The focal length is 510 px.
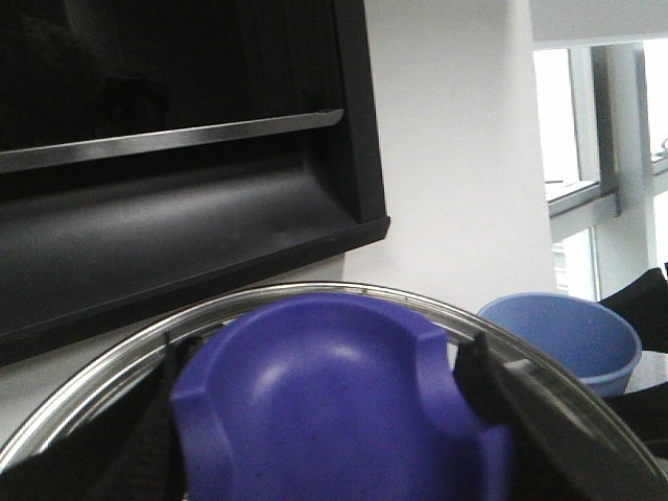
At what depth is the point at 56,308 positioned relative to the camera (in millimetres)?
340

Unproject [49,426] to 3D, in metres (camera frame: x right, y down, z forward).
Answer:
(-0.041, 0.028, 0.074)

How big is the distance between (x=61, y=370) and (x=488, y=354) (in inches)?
14.40

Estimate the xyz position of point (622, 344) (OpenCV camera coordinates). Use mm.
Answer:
(163, 65, 295)

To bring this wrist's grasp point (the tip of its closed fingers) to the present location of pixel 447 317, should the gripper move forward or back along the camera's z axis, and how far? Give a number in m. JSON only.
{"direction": "forward", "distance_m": 0.068}

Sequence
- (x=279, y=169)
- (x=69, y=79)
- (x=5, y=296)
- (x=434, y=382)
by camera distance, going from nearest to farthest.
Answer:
(x=434, y=382)
(x=5, y=296)
(x=69, y=79)
(x=279, y=169)

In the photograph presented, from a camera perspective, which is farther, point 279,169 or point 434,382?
point 279,169

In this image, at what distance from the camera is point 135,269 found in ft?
1.220

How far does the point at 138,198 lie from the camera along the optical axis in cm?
38.3

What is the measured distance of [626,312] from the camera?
31.0cm

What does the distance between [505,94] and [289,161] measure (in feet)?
1.192

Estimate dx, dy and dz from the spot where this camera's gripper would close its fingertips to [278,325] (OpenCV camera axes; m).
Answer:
(-0.013, -0.011, 0.001)

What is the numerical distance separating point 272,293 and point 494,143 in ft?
1.873

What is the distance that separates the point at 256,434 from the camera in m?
0.102

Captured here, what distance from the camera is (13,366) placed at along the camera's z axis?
1.189 ft

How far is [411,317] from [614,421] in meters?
0.113

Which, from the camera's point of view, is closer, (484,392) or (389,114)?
(484,392)

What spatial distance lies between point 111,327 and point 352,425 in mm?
293

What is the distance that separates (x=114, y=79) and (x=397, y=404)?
359 millimetres

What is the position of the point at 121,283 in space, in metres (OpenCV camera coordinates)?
(-0.150, 0.038, 0.365)

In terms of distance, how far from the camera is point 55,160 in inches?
12.38

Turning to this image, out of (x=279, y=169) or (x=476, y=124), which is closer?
(x=279, y=169)

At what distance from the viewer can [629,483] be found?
65mm

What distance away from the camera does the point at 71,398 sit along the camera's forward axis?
0.161 metres

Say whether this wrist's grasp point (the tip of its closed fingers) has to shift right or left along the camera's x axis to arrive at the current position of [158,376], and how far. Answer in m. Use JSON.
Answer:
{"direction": "left", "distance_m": 0.032}

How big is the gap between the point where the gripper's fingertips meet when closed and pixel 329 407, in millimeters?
8

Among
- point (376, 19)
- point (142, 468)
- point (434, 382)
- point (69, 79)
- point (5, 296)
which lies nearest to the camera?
point (142, 468)
